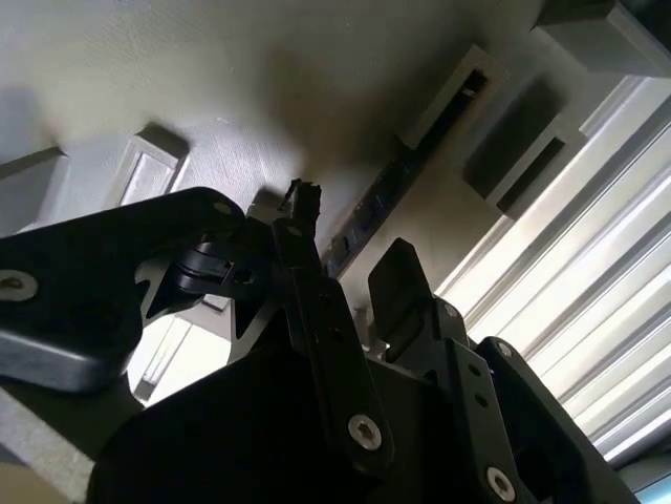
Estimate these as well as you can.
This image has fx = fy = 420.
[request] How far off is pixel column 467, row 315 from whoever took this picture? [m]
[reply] 0.202 metres
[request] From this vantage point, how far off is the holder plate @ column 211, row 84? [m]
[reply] 0.146 metres
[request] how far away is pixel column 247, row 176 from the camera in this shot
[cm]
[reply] 16.1 centimetres
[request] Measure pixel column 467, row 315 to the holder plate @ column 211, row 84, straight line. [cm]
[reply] 15.2 centimetres
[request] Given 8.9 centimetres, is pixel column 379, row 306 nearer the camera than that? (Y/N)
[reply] N
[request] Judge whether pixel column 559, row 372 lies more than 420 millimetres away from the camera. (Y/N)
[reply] N
